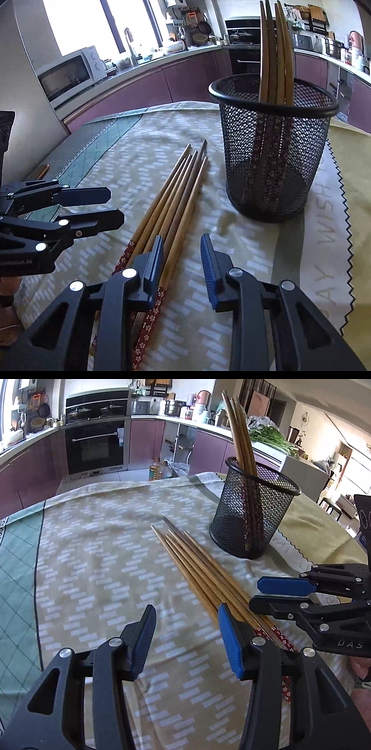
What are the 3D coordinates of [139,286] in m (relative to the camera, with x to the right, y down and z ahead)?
(-0.022, 0.047, 0.070)

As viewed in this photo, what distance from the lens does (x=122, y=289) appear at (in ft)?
0.205

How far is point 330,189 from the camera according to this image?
0.437 ft

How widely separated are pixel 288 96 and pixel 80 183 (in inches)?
11.14

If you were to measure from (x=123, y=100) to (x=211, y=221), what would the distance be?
83.2 centimetres

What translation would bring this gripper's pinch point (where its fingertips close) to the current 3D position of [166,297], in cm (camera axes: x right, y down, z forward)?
(-1.0, 3.5, -1.9)

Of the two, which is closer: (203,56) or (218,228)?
(218,228)

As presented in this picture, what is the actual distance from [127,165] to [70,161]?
6.71 inches

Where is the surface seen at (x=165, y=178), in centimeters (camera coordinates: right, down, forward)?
(-2.3, -0.8, 19.7)

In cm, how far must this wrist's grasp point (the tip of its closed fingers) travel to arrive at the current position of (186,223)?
2.3

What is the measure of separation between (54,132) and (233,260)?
0.600 meters

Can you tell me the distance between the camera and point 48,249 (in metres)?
0.072

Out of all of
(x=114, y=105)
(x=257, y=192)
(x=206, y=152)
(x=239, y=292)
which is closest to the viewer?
(x=239, y=292)

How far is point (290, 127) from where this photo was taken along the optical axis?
0.239 feet

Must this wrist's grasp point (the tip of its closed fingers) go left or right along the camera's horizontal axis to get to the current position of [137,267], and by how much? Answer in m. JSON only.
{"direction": "left", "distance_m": 0.023}

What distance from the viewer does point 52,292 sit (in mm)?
117

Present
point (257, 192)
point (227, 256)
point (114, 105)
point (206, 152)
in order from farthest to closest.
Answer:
point (114, 105)
point (206, 152)
point (257, 192)
point (227, 256)

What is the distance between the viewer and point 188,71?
122.7 cm

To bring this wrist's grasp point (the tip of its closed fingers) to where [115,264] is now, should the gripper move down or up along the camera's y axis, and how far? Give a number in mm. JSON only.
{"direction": "down", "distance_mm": 24}

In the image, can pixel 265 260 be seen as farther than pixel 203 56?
No

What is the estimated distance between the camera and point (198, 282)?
111mm

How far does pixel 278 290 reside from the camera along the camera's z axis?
0.062 m

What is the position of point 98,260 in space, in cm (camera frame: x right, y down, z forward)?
(-8.2, 6.9, 14.0)

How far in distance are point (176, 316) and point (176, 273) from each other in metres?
0.034

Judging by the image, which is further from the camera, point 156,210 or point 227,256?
point 156,210

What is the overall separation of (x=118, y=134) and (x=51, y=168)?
18.8 cm

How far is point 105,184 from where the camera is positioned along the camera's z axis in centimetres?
21.7
